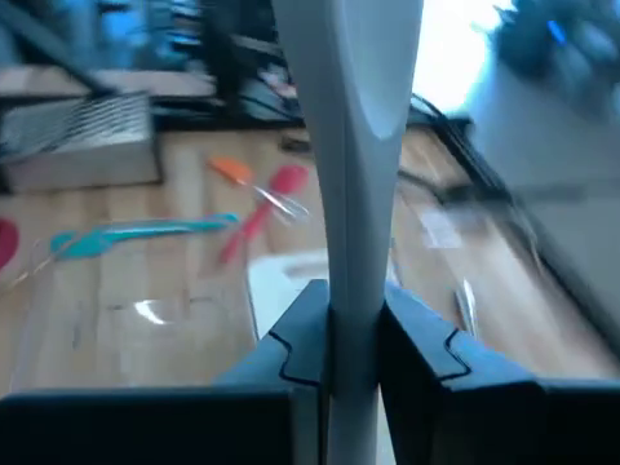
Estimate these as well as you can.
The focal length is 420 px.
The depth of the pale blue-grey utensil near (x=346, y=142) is 7.9 centimeters.
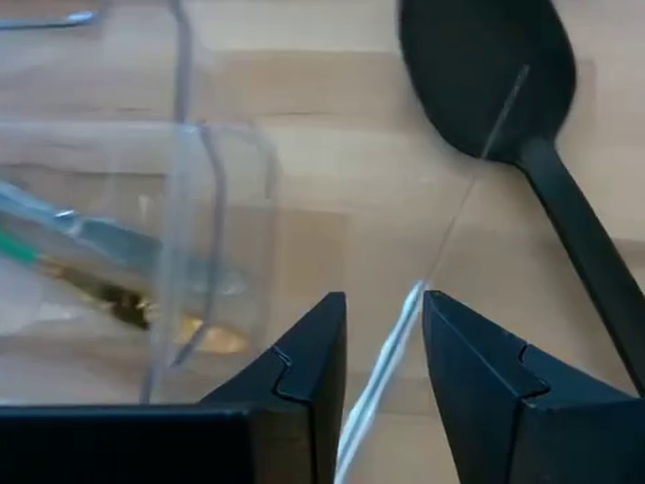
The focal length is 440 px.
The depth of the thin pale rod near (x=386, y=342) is 21.3 centimeters.
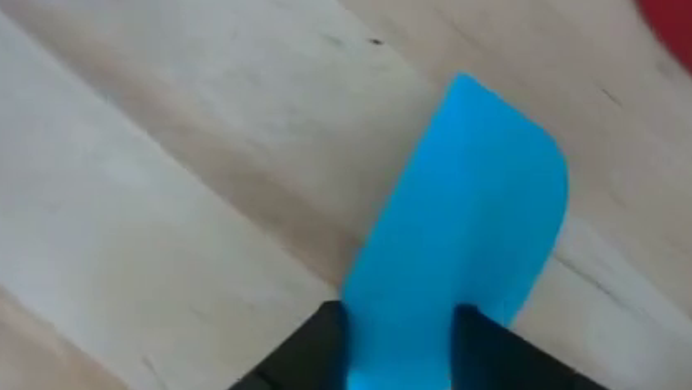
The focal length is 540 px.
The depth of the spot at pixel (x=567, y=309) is 10.9 centimeters.
